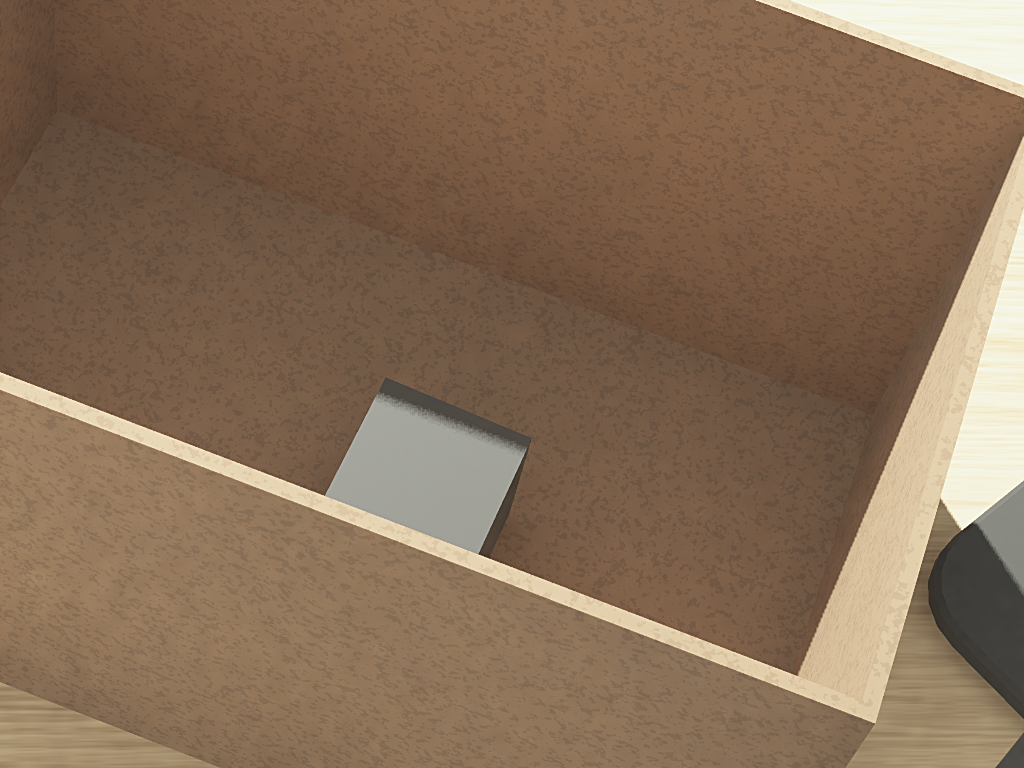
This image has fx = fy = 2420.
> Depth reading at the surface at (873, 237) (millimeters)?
725 millimetres
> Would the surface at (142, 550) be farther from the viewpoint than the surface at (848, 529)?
no
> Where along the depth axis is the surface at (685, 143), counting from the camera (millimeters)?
719 millimetres
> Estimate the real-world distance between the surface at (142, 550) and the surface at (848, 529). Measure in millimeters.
234 millimetres
